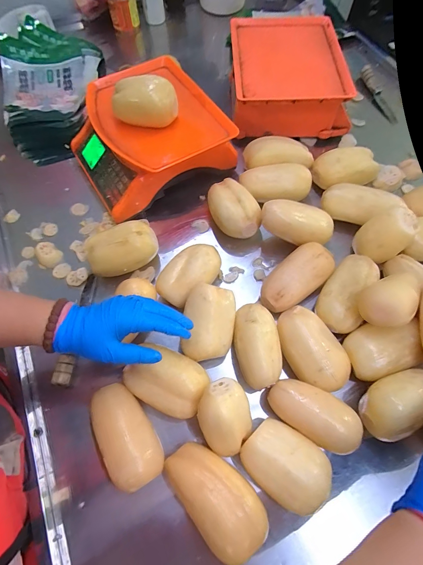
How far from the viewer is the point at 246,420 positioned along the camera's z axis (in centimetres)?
38.5

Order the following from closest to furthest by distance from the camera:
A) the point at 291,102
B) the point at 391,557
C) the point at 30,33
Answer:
1. the point at 391,557
2. the point at 291,102
3. the point at 30,33

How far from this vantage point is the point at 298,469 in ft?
1.147

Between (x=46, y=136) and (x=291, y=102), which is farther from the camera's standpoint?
(x=46, y=136)

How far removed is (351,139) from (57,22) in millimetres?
944

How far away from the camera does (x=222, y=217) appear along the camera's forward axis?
1.710ft

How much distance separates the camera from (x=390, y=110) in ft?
2.371

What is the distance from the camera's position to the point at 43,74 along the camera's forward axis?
73.7 centimetres

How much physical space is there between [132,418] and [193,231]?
1.171 ft

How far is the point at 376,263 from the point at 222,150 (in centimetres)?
35.9

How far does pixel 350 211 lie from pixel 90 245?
0.477m

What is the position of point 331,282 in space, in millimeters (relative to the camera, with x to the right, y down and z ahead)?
(197, 0, 468)

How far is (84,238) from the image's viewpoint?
0.571 meters

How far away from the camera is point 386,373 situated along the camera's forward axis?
0.413m

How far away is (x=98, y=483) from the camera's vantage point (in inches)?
19.97

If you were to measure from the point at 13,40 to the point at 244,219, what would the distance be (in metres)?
0.786

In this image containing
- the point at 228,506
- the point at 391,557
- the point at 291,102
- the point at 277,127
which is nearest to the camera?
the point at 391,557

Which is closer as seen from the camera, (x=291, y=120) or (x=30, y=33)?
(x=291, y=120)

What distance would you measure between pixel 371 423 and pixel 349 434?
0.045 metres

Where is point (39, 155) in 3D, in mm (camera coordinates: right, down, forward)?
(-401, -294, 663)

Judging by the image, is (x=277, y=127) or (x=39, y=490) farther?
(x=277, y=127)

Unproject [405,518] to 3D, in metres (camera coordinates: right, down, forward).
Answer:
(0.182, 0.220, 0.266)

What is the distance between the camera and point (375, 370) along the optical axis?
0.416 m
